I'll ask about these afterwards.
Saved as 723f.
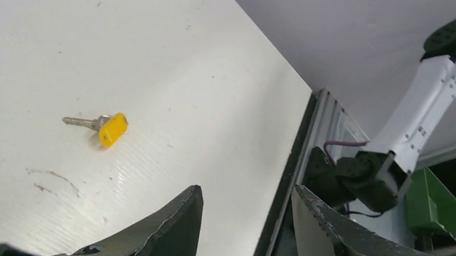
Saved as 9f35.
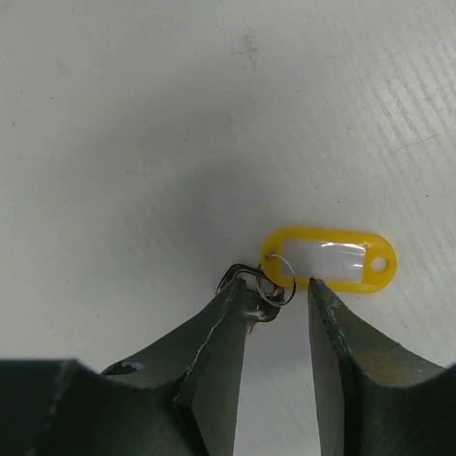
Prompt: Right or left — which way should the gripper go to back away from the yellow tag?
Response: Left.

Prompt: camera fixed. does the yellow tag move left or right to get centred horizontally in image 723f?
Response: Right.

